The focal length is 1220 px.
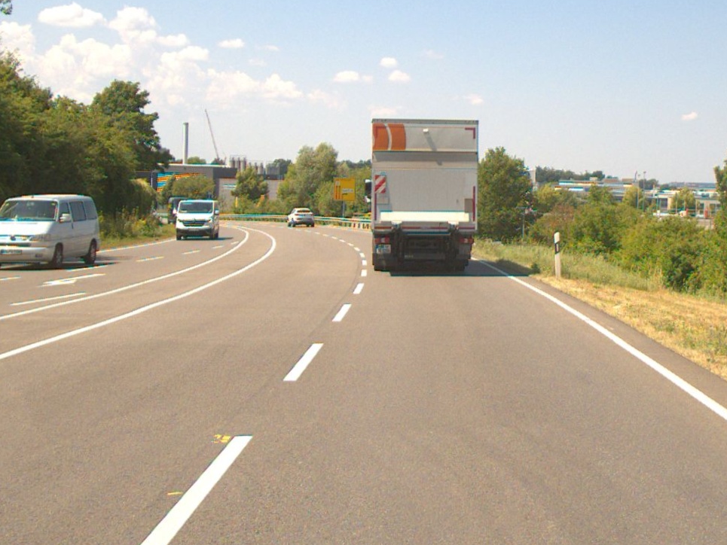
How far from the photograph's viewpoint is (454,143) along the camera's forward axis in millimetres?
28367

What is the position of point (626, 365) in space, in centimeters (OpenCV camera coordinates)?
(255, 87, 1170)

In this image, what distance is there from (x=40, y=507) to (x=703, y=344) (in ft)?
28.9

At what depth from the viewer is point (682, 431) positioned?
27.1ft

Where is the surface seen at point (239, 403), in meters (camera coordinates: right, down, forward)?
(-0.96, 0.97, 9.68)

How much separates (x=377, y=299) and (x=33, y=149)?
1466 inches

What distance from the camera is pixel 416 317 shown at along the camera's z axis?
56.1 ft

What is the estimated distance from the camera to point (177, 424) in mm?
8679

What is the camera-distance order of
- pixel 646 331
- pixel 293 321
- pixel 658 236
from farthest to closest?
1. pixel 658 236
2. pixel 293 321
3. pixel 646 331

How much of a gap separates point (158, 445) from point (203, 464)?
25.1 inches

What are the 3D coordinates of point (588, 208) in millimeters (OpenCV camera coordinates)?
(12808, -3465, 68310)

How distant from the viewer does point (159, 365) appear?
39.7ft

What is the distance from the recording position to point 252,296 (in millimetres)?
20916

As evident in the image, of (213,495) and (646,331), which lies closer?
(213,495)

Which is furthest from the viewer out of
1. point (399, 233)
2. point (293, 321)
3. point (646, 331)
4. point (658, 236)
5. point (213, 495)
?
point (658, 236)

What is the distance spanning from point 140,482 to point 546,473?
228 cm

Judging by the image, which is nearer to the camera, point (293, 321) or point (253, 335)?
point (253, 335)

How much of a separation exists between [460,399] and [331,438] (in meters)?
1.84

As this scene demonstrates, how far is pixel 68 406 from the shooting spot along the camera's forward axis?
9598 mm

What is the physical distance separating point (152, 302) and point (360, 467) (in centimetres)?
1352

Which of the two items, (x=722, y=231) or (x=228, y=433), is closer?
(x=228, y=433)

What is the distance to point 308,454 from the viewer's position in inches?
298

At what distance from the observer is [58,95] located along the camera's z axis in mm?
65409
